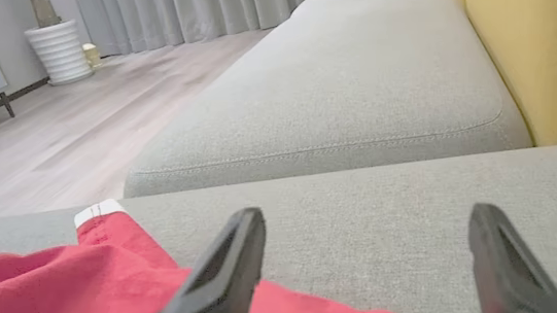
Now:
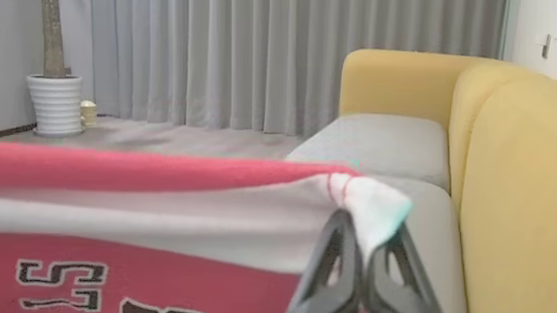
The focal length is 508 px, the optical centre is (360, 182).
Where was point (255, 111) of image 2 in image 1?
[248, 11]
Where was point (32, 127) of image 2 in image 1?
[46, 80]
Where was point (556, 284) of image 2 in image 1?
out of view
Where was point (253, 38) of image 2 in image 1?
out of view
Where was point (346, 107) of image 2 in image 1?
out of view
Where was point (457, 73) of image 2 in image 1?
out of view
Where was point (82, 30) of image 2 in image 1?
out of view
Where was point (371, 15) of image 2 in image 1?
out of view
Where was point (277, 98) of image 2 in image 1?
out of view
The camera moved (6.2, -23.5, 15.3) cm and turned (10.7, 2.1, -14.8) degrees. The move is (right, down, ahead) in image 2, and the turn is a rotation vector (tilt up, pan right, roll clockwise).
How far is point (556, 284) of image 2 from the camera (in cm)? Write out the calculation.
Match in image 1: out of view, so can't triangulate
Depth by eye ≈ 43.8 cm
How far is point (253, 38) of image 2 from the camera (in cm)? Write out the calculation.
Match in image 1: out of view, so can't triangulate
Depth by eye ≈ 366.2 cm
